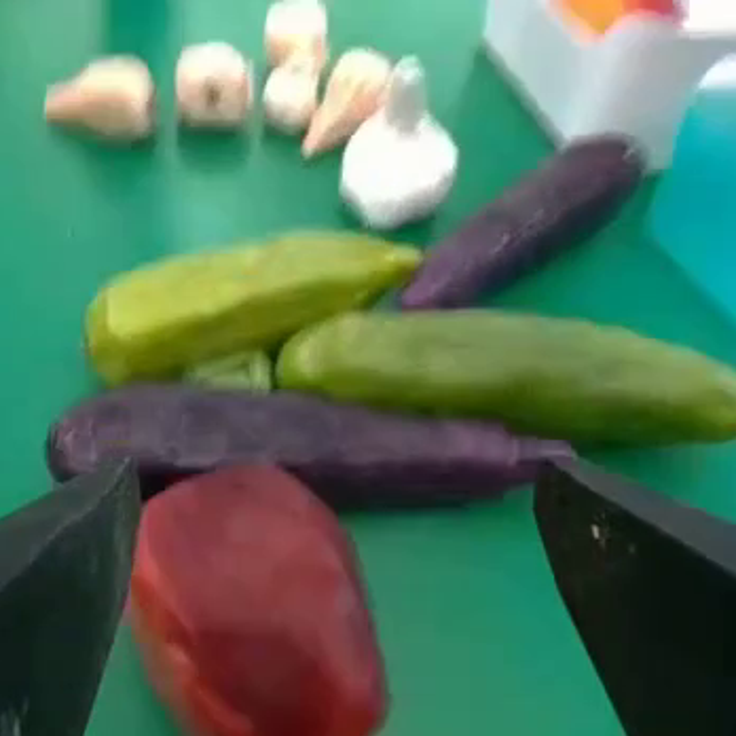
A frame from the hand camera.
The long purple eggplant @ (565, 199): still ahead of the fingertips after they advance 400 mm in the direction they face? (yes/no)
No.
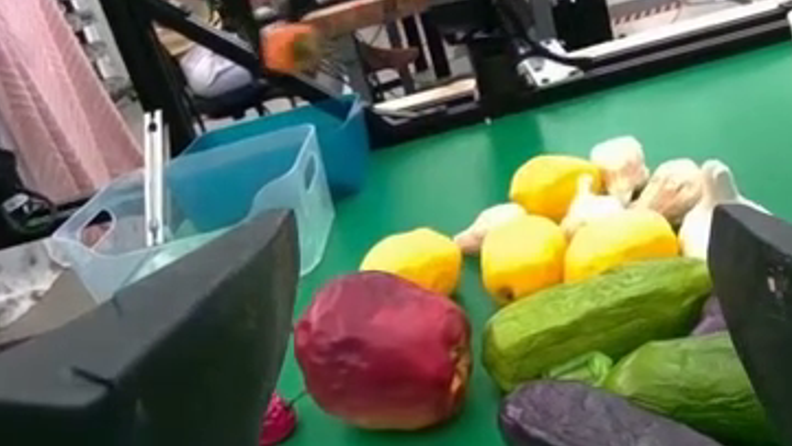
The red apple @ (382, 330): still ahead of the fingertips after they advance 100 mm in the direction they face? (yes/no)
Yes.
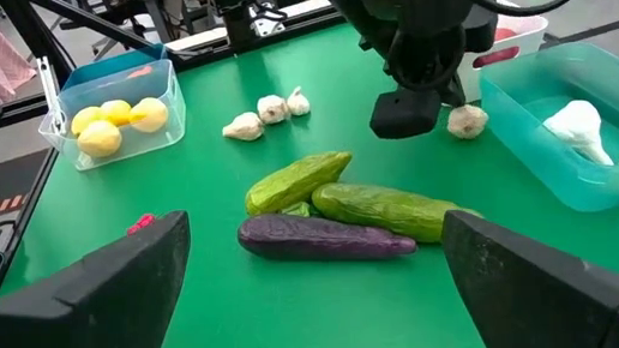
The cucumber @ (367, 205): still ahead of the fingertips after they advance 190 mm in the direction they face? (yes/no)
Yes.
